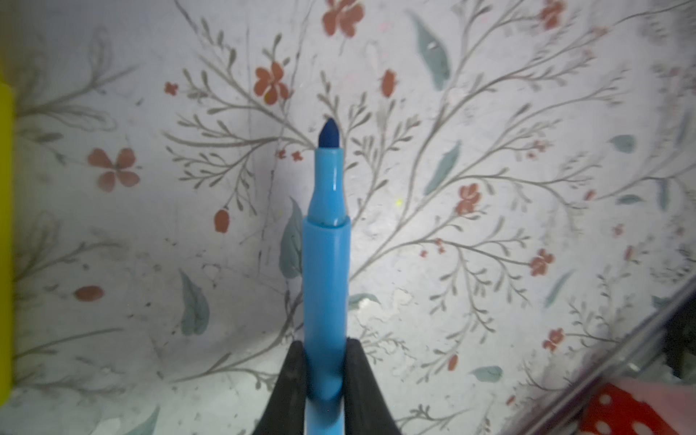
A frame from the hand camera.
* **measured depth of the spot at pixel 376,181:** 4.1in
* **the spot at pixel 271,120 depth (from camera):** 3.5in
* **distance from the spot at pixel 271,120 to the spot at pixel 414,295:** 4.0in
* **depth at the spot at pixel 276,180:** 3.6in
